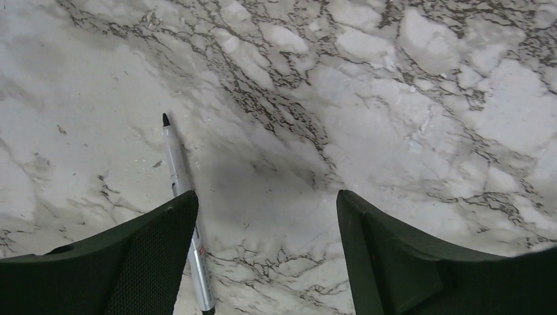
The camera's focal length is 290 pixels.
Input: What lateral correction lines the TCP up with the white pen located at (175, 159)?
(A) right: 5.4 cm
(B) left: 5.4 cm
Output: B
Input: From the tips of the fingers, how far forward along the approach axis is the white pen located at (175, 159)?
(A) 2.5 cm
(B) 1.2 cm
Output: A
